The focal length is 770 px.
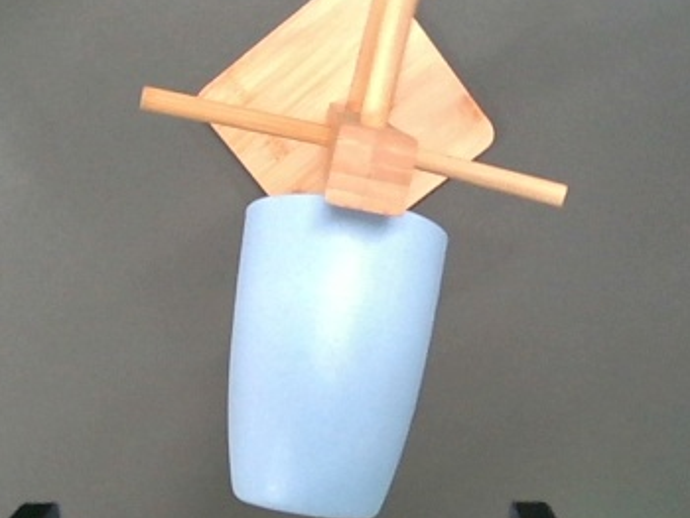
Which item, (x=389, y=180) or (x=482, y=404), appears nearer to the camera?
(x=389, y=180)

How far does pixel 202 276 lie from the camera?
0.588 meters

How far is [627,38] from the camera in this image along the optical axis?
561 mm

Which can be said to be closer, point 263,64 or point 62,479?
point 263,64

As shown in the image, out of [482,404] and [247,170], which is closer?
[247,170]

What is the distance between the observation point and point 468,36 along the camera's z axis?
21.94 inches

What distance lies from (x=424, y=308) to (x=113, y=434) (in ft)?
1.372

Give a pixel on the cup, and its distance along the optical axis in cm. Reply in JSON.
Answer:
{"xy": [336, 365], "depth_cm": 25.7}

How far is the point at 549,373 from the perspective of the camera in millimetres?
614

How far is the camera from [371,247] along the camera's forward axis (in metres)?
0.261

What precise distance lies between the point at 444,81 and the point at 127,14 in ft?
0.769

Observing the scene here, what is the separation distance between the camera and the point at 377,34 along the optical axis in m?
0.248

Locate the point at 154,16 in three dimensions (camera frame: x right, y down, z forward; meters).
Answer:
(-0.138, -0.175, 0.546)

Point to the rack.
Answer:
(355, 111)

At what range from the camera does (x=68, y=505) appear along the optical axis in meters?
0.625

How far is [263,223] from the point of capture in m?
0.273

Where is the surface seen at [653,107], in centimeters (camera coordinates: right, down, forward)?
(22.9, -11.3, 57.2)

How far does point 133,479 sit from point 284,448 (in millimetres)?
413

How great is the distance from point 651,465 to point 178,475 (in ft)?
1.279
